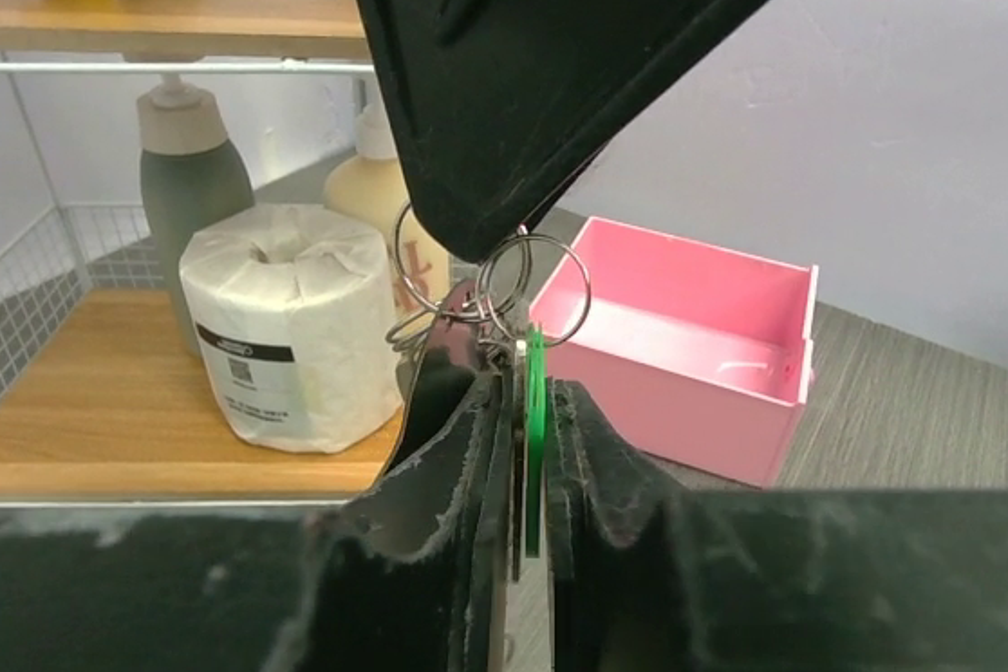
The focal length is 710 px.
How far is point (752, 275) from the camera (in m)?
0.506
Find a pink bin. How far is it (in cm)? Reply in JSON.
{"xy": [689, 351], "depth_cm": 51.9}
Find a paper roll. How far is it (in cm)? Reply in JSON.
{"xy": [284, 282], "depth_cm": 35.2}
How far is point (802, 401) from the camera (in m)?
0.376
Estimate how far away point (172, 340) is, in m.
0.477
